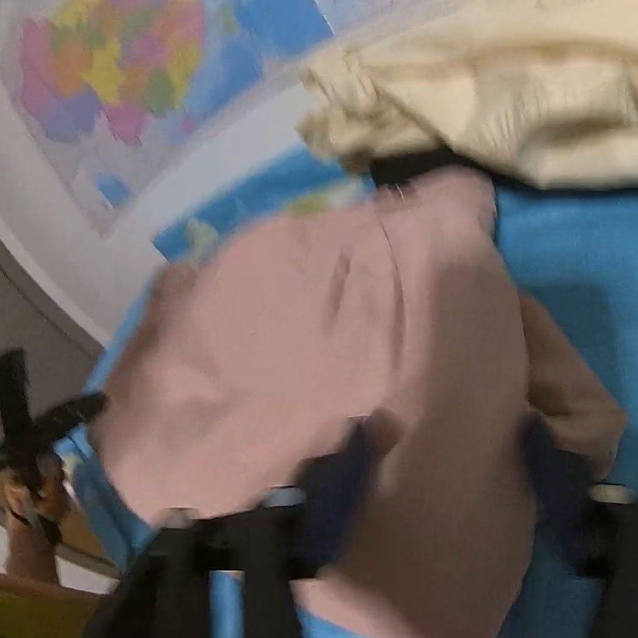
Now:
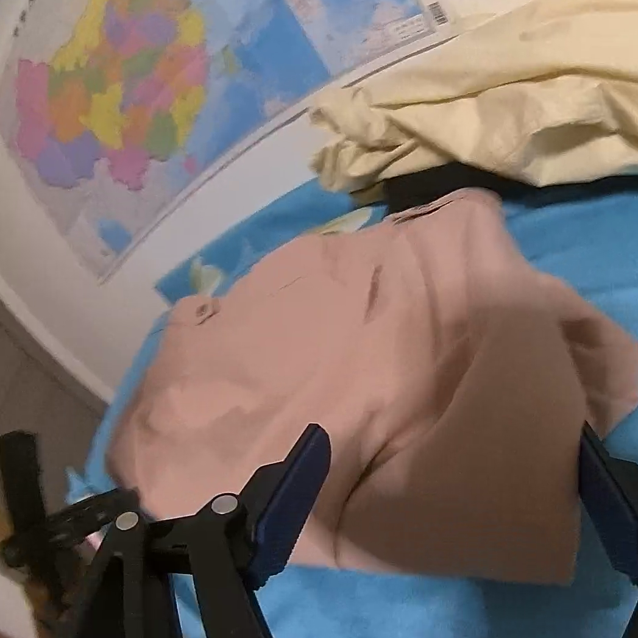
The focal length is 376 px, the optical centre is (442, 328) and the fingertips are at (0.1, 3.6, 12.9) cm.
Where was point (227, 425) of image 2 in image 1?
[185, 415]
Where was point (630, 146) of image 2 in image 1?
out of view
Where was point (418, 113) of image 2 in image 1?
[410, 83]
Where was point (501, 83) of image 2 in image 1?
[504, 56]
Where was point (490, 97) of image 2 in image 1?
[490, 72]
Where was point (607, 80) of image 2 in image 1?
[631, 65]
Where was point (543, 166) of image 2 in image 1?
[545, 164]
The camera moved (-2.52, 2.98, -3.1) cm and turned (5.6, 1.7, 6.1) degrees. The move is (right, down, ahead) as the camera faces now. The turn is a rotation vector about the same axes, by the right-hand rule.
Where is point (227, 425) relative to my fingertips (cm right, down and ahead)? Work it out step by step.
In image 1: (185, 415)
Lens distortion: too large to triangulate
Estimated depth ≈ 21.1 cm
Right of the camera ≈ -14.1 cm
Down from the camera ≈ 6.3 cm
Offset = (right, down, depth) - fingertips = (-14.1, 6.3, 21.1) - (0.1, 3.6, 12.9) = (-14.2, 2.7, 8.2) cm
Would the fingertips close on that exact spot? no
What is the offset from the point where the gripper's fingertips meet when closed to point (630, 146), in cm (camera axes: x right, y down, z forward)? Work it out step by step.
In image 1: out of view, so can't triangulate
Estimated depth ≈ 18.2 cm
Right of the camera ≈ 11.1 cm
Down from the camera ≈ -10.7 cm
Offset = (right, down, depth) - fingertips = (11.1, -10.7, 18.2) - (0.1, 3.6, 12.9) = (11.0, -14.3, 5.3) cm
Would the fingertips close on that exact spot? no
